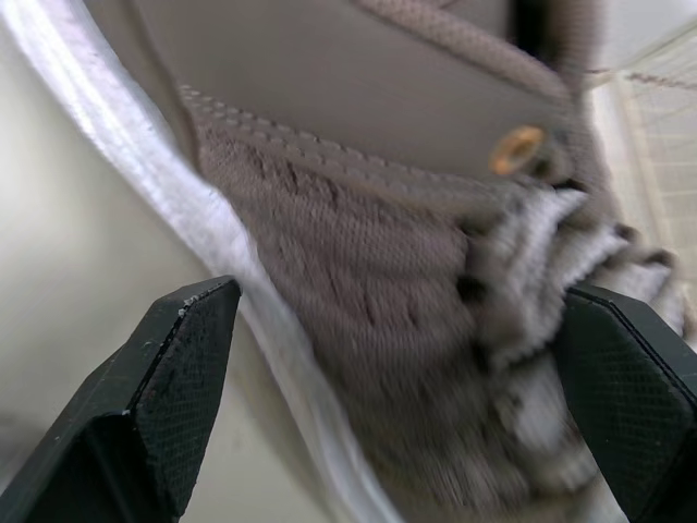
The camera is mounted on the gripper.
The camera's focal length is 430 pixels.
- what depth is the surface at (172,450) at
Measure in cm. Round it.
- 7 cm.
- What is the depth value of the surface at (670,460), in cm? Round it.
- 6 cm.
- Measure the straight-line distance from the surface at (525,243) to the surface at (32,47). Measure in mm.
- 121 mm.
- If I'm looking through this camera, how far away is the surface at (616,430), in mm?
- 72 mm.
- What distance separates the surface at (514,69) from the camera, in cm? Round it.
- 6 cm.
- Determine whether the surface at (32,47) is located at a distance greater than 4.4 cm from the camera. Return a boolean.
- True
